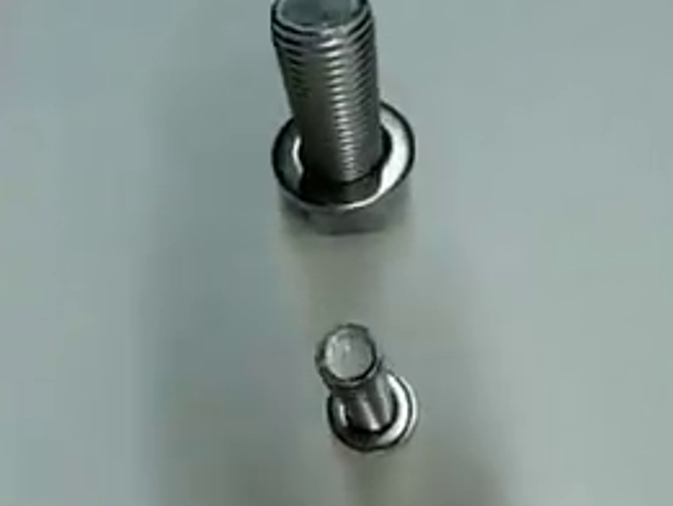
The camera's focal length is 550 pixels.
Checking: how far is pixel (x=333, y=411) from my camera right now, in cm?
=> 13.3 centimeters
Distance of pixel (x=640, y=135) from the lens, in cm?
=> 16.2 centimeters
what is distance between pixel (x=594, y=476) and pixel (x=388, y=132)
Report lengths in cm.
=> 10.7 centimeters
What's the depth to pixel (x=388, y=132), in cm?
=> 14.5 centimeters
